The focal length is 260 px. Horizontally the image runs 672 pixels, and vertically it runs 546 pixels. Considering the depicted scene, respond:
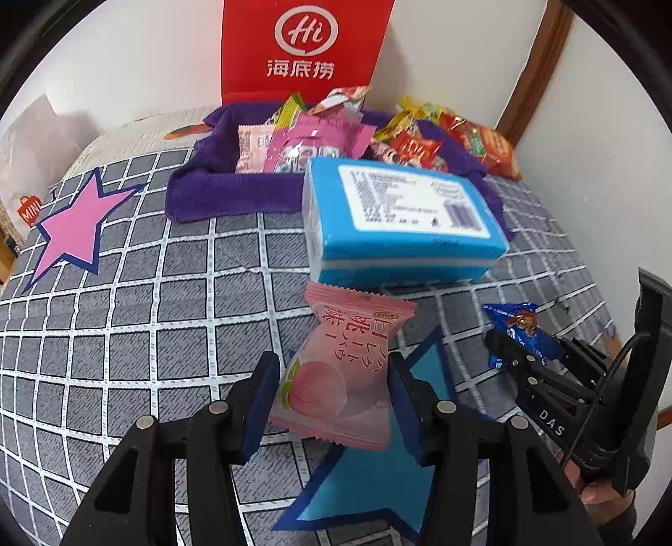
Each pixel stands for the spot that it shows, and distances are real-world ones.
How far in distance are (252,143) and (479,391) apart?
0.310 m

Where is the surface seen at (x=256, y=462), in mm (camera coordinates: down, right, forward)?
(92, -40, 112)

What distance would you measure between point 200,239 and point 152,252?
1.75 inches

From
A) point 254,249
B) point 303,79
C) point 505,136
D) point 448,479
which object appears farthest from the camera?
point 505,136

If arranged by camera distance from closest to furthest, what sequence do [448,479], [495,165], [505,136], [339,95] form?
[448,479], [339,95], [495,165], [505,136]

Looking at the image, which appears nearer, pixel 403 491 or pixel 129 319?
pixel 403 491

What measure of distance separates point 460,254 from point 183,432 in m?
0.191

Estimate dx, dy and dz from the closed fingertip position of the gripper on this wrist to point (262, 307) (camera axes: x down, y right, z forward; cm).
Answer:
(-2.4, -4.5, 3.6)

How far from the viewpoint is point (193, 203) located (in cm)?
18.4

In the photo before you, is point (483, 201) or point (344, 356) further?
point (483, 201)

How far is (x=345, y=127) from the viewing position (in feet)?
0.715

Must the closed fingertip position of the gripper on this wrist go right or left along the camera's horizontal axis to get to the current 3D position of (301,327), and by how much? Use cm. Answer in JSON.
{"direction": "left", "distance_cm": 1.9}

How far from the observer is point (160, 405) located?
11.9 centimetres

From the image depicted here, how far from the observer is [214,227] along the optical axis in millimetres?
195

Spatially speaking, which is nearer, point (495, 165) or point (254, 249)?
point (254, 249)

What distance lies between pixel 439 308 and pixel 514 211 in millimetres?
278

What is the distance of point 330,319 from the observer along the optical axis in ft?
0.369

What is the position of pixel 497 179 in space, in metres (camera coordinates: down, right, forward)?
(-0.204, 0.302, 0.367)

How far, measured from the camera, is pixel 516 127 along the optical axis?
0.461m

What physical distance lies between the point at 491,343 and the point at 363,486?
139 mm

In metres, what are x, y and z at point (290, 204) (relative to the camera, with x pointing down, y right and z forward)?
(-0.075, -0.035, 0.211)

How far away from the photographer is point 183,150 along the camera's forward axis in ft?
0.803

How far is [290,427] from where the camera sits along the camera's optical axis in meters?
0.099

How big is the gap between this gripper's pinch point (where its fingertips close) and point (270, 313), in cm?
5.7

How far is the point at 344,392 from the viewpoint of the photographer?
101mm

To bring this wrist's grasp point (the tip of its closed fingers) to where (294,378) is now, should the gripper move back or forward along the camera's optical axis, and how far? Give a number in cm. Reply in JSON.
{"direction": "back", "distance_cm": 2.5}

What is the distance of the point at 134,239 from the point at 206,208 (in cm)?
7.5
